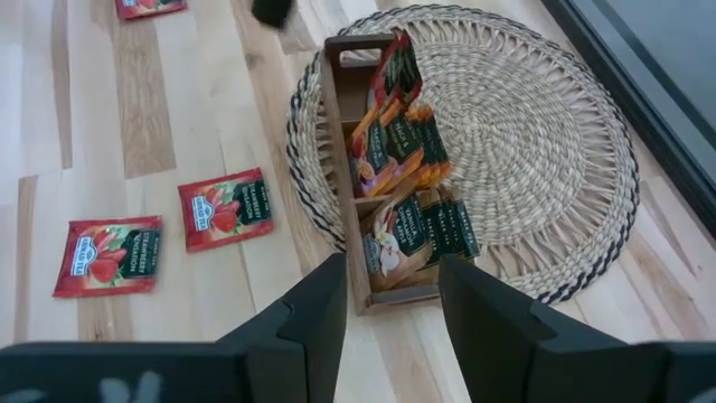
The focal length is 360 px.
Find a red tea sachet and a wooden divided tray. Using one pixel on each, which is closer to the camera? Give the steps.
Red tea sachet: pixel (107, 268), depth ≈ 29.6 cm
Wooden divided tray: pixel (347, 76), depth ≈ 36.8 cm
Compare the depths: 29.6 < 36.8
Closer to the camera: red tea sachet
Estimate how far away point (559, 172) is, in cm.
37.1
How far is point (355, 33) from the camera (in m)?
0.426
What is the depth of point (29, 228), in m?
0.306
